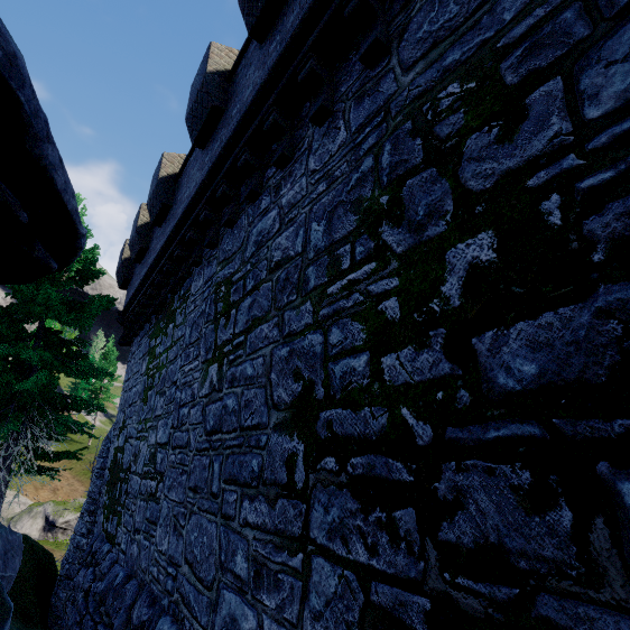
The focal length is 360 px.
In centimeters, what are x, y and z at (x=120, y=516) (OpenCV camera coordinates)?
(-506, 525, 982)

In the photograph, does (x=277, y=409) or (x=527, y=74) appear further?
(x=277, y=409)

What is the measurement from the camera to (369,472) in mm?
2862

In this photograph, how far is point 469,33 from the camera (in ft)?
9.45

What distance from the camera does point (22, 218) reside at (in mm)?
5567

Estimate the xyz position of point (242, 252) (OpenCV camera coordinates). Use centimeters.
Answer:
(-125, -110, 632)

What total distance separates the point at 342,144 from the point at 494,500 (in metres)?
3.88

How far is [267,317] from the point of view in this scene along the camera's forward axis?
4966 millimetres

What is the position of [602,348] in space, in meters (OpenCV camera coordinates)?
(1.44, 0.16, 1.73)

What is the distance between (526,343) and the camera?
6.68 feet

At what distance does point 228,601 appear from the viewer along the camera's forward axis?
4.29 m

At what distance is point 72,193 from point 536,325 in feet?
23.3

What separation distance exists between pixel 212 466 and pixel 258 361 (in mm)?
1873

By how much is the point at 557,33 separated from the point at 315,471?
12.7 feet

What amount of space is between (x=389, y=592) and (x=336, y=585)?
59 centimetres

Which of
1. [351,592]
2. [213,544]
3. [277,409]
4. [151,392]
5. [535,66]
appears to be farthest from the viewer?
[151,392]

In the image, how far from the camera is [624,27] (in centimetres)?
190

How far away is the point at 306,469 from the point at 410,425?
1.40m

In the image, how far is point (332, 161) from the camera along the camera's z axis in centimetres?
435

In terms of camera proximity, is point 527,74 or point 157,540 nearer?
point 527,74

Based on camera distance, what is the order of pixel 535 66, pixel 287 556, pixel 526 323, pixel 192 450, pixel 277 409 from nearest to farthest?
pixel 526 323 < pixel 535 66 < pixel 287 556 < pixel 277 409 < pixel 192 450

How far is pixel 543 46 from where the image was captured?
7.54 ft
